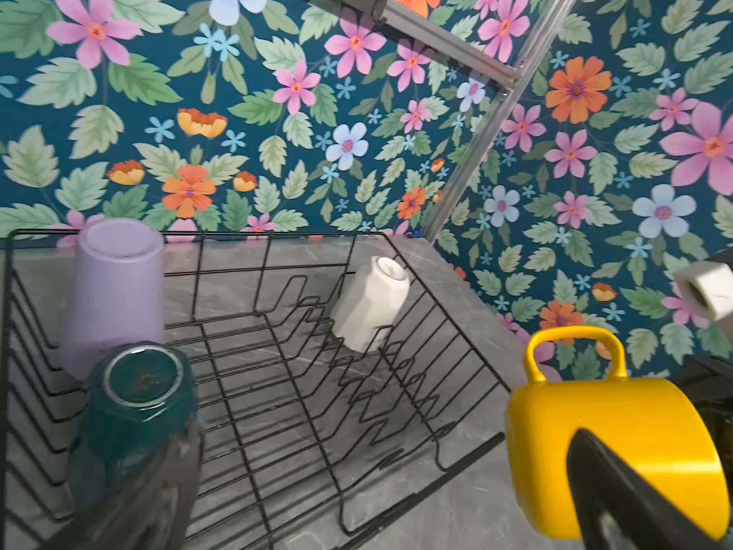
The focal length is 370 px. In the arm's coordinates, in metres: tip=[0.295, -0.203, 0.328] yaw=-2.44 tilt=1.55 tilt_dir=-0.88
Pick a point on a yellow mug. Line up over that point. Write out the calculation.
Yellow mug: at (638, 413)
Where the gripper would land: below the picture
Gap right in the picture ≈ 0.169 m
Gap up in the picture ≈ 0.081 m
Picture right, in the arm's axes = (cos(yaw), sin(yaw)) = (cos(-2.44), sin(-2.44)) = (-0.764, -0.645)
Picture up, in the arm's axes = (-sin(yaw), cos(yaw)) = (0.645, -0.764)
Move = gap right × picture right + gap up × picture up = 0.169 × (-0.764, -0.645) + 0.081 × (0.645, -0.764) = (-0.077, -0.171) m
Target = tip + move = (0.295, -0.203) + (-0.077, -0.171) = (0.218, -0.374) m
Distance to move = √((-0.077)² + (-0.171)²) = 0.188 m
Lined up already (within 0.02 m)? 0.188 ≥ 0.02, so no
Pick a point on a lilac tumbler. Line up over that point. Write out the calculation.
Lilac tumbler: at (114, 309)
Where the gripper would land: below the picture
Gap right in the picture ≈ -0.161 m
Gap up in the picture ≈ 0.200 m
Picture right, in the arm's axes = (cos(yaw), sin(yaw)) = (cos(-2.44), sin(-2.44)) = (-0.764, -0.645)
Picture up, in the arm's axes = (-sin(yaw), cos(yaw)) = (0.645, -0.764)
Move = gap right × picture right + gap up × picture up = -0.161 × (-0.764, -0.645) + 0.200 × (0.645, -0.764) = (0.252, -0.049) m
Target = tip + move = (0.295, -0.203) + (0.252, -0.049) = (0.547, -0.252) m
Distance to move = √(0.252² + (-0.049)²) = 0.257 m
Lined up already (within 0.02 m)? 0.257 ≥ 0.02, so no
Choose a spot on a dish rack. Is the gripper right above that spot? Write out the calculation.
Dish rack: at (341, 432)
Where the gripper would land: below the picture
Gap right in the picture ≈ 0.087 m
Gap up in the picture ≈ 0.236 m
Picture right, in the arm's axes = (cos(yaw), sin(yaw)) = (cos(-2.44), sin(-2.44)) = (-0.764, -0.645)
Picture up, in the arm's axes = (-sin(yaw), cos(yaw)) = (0.645, -0.764)
Move = gap right × picture right + gap up × picture up = 0.087 × (-0.764, -0.645) + 0.236 × (0.645, -0.764) = (0.086, -0.236) m
Target = tip + move = (0.295, -0.203) + (0.086, -0.236) = (0.381, -0.439) m
Distance to move = √(0.086² + (-0.236)²) = 0.251 m
Lined up (within 0.02 m)? 0.251 ≥ 0.02, so no
